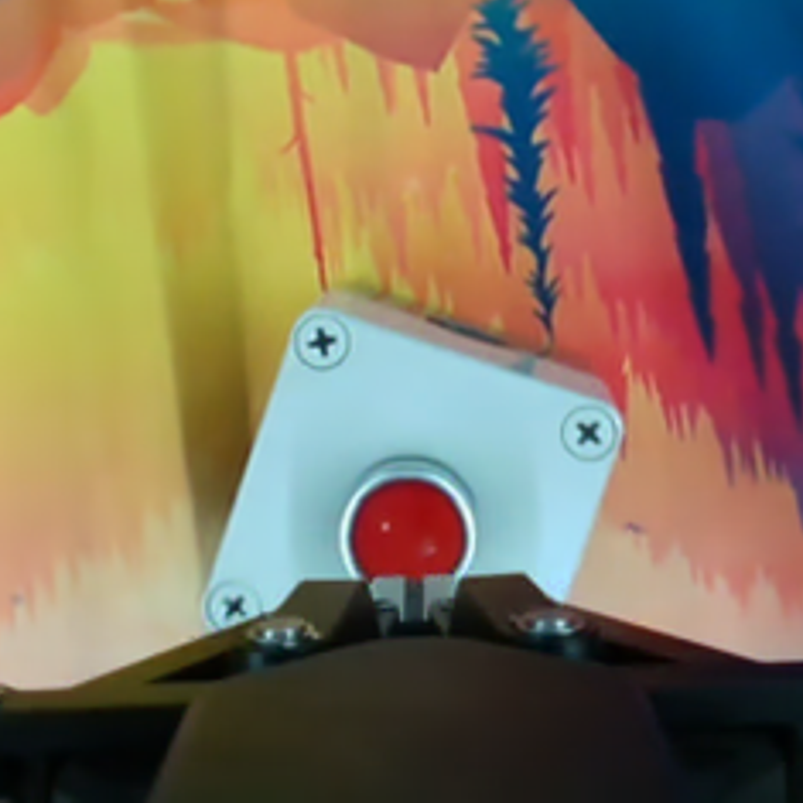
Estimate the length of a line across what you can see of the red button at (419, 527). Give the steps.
Actual span ≈ 2.4 cm
Endpoints: (349, 531), (465, 525)
Span in the image = sqrt((465 - 349)^2 + (531 - 525)^2) = 116 px
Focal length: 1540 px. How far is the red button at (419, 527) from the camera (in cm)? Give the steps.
Depth = focal length * actual span / span in the image = 1540 * 2.4 / 116 = 31.9 cm
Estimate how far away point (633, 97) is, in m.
0.403
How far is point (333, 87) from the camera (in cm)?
40.6
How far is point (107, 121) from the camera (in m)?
0.405
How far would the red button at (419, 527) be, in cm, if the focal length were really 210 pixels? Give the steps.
Depth = focal length * actual span / span in the image = 210 * 2.4 / 116 = 4.3 cm
